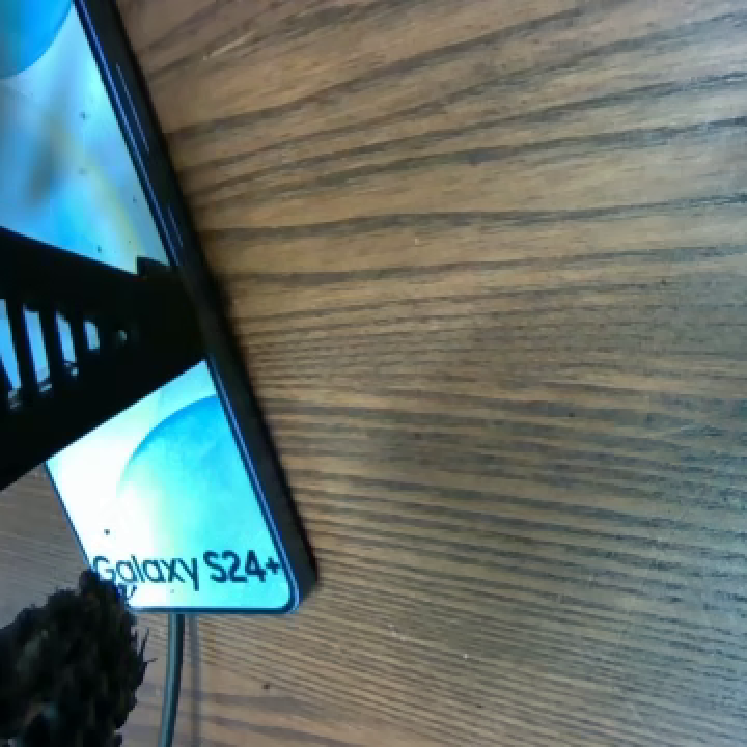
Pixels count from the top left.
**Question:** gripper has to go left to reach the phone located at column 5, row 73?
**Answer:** Yes.

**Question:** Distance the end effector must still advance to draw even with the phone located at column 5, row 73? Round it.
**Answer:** It's 4 inches.

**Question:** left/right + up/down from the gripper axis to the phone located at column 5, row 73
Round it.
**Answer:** It's 4 inches left and 3 inches up in the gripper's frame.

